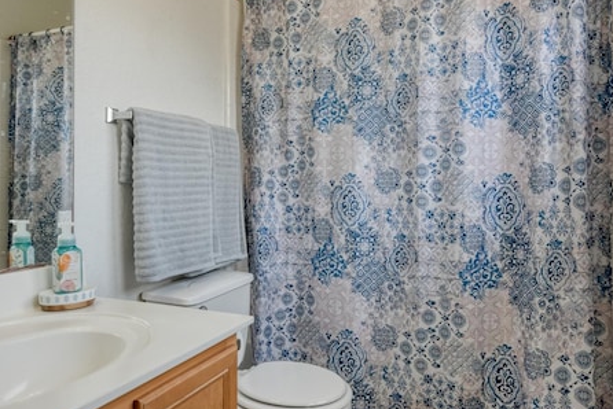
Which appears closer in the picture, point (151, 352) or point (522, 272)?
point (151, 352)

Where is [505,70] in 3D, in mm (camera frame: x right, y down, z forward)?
(745, -505, 1655)

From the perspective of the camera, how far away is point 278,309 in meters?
1.98

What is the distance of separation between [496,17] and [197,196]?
4.28ft

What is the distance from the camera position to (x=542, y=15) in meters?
1.59

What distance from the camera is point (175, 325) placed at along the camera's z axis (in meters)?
1.00

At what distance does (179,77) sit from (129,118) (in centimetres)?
38

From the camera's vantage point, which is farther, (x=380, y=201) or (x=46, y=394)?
(x=380, y=201)

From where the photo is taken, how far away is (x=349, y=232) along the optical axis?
1.87 m

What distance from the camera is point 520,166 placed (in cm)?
165

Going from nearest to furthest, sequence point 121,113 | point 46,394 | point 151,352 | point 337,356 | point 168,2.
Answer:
point 46,394 → point 151,352 → point 121,113 → point 168,2 → point 337,356

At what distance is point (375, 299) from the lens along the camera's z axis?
1850 millimetres

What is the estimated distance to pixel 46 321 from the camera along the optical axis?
1020 mm

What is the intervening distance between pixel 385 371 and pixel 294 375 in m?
0.46

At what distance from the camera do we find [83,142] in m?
1.24

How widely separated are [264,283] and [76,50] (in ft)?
3.93

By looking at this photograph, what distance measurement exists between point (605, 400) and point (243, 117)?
5.87ft

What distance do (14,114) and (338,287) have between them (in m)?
1.33

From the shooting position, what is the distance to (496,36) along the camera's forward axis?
166cm

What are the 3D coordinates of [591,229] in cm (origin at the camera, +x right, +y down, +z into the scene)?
(100, 9, 158)

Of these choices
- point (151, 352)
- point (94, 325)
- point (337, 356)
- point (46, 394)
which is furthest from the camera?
point (337, 356)

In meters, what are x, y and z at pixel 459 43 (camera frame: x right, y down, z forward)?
(0.59, -0.62, 1.69)

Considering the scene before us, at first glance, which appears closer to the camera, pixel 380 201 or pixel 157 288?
pixel 157 288
